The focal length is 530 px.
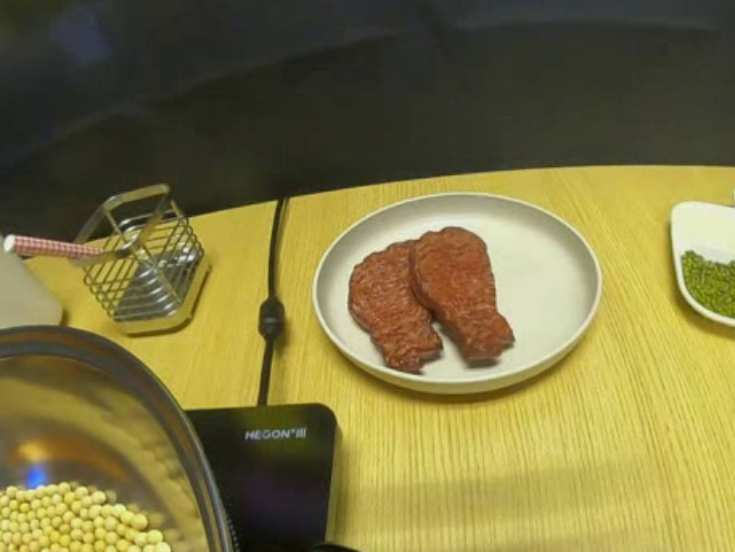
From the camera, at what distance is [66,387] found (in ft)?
0.59

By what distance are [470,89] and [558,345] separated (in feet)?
1.01

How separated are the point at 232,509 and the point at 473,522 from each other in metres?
0.13

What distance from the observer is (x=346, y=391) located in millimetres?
333

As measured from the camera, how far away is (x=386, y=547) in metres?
0.24

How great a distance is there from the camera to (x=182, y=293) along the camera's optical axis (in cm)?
41.1

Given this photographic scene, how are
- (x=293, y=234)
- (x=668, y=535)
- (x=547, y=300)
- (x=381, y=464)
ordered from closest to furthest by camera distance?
(x=668, y=535), (x=381, y=464), (x=547, y=300), (x=293, y=234)

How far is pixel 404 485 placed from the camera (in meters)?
0.27

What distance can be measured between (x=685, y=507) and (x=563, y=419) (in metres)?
0.10

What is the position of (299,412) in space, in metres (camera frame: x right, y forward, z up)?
(-0.034, 0.255, -0.079)

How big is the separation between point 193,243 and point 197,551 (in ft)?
1.15

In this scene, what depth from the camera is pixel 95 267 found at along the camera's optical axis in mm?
460

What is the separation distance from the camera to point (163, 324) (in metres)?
0.40

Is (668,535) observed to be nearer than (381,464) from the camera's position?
Yes

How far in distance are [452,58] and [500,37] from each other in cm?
5.5

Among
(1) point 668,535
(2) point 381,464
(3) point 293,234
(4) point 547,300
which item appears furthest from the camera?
(3) point 293,234

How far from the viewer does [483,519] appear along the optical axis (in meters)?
0.24

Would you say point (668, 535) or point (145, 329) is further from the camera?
point (145, 329)

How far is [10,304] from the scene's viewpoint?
1.237ft

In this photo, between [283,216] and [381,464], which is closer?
[381,464]

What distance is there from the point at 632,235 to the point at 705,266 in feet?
0.25

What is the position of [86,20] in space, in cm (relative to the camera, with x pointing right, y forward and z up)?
(-26.5, 41.2, 31.5)

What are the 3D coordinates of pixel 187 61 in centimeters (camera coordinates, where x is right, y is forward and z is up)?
(-16.7, 45.6, 25.1)
